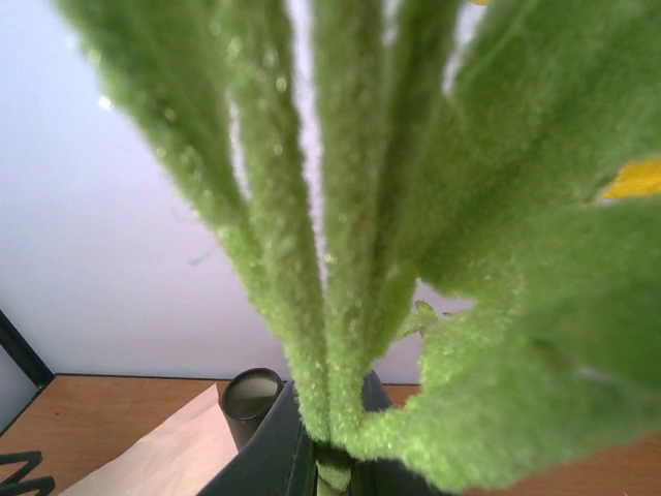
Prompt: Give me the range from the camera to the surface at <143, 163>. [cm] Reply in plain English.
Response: The depth of the surface at <143, 163> is 55.7 cm.

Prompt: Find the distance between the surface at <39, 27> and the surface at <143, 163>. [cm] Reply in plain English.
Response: The actual distance between the surface at <39, 27> and the surface at <143, 163> is close to 18.9 cm.

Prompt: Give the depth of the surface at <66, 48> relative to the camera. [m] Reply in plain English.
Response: The surface at <66, 48> is at a depth of 0.488 m.

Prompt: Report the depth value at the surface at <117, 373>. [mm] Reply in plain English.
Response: The range from the camera to the surface at <117, 373> is 850 mm.

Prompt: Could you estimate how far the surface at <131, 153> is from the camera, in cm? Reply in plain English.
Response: The depth of the surface at <131, 153> is 55.1 cm.

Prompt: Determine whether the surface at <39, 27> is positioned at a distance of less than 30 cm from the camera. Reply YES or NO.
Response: NO

